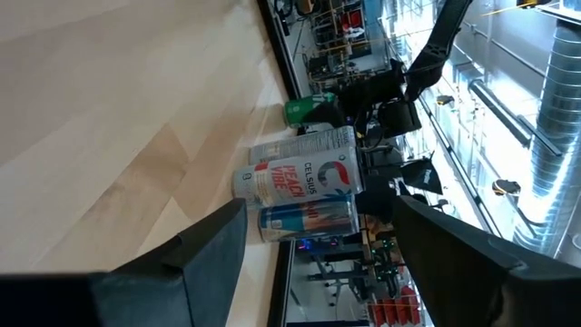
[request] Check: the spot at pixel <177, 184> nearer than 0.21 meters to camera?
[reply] no
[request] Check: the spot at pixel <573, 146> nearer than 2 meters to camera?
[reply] no
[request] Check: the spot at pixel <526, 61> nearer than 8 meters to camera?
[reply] yes
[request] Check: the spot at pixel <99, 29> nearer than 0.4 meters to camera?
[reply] yes
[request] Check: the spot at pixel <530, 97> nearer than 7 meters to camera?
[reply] yes
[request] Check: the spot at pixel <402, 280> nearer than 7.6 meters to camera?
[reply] yes
